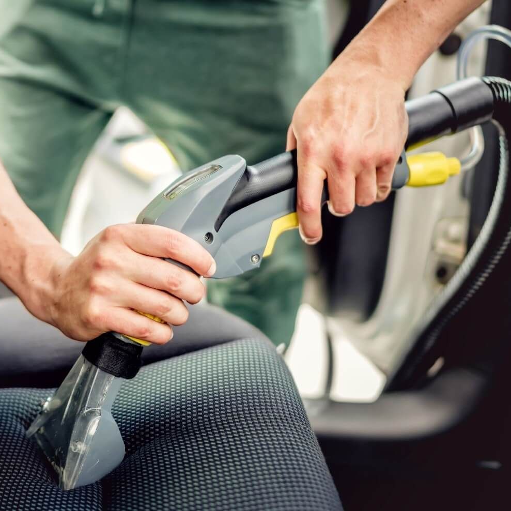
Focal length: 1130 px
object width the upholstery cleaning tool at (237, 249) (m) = 0.10
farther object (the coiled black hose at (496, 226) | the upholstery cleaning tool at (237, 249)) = coiled black hose
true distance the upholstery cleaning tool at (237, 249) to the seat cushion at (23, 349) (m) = 0.30
